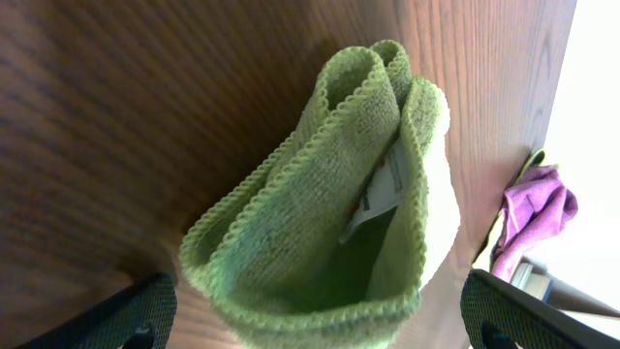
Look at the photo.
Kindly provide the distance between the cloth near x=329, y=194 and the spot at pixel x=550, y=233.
53.5 cm
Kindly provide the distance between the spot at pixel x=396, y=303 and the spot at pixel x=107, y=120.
7.8 cm
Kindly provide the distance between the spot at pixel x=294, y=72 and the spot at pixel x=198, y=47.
3.5 cm
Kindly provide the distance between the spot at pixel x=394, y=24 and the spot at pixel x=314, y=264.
10.7 cm
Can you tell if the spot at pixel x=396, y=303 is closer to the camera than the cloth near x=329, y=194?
Yes
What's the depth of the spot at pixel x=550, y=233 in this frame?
47.8 cm
